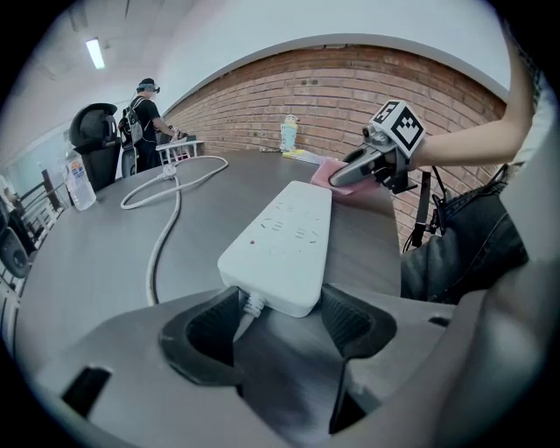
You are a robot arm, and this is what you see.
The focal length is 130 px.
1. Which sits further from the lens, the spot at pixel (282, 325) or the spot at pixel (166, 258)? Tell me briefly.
The spot at pixel (166, 258) is further.
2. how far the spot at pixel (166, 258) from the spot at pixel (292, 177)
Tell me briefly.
Roughly 35cm in a straight line.
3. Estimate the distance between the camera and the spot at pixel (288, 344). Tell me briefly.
The spot at pixel (288, 344) sits about 8cm away.
